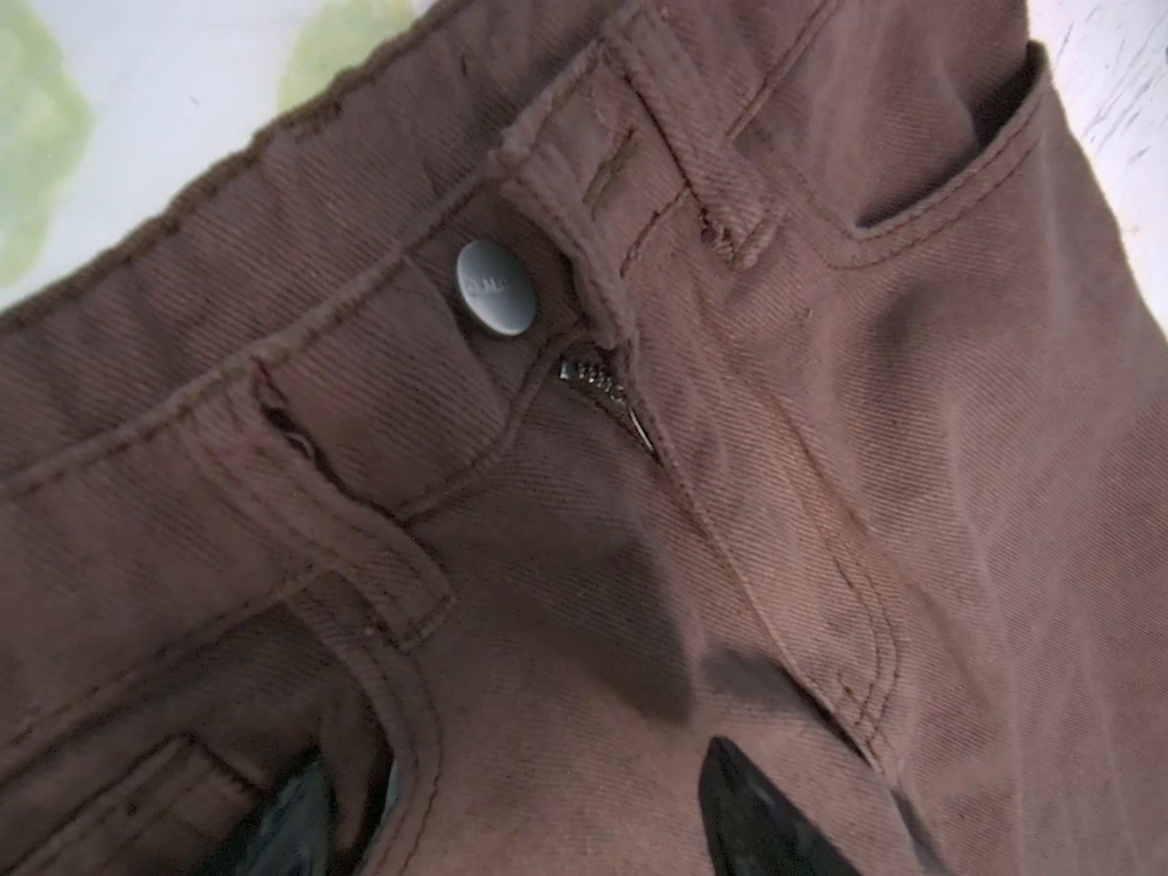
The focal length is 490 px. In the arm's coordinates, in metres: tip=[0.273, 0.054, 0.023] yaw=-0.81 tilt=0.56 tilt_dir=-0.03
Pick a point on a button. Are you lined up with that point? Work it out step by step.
Button: at (496, 285)
Spot straight below the gripper: (512, 758)
Gap right in the image ≈ -0.001 m
Gap up in the image ≈ 0.083 m
Image right, in the arm's axes = (cos(yaw), sin(yaw)) = (cos(-0.81), sin(-0.81)) = (0.689, -0.724)
Image up, in the arm's axes = (-sin(yaw), cos(yaw)) = (0.724, 0.689)
Move = gap right · image right + gap up · image up = -0.001 · (0.689, -0.724) + 0.083 · (0.724, 0.689) = (0.059, 0.058) m
New position = tip + move = (0.273, 0.054) + (0.059, 0.058) = (0.332, 0.112) m
Length of the move = √(0.059² + 0.058²) = 0.083 m
Lined up (within 0.02 m)? 0.083 ≥ 0.02, so no
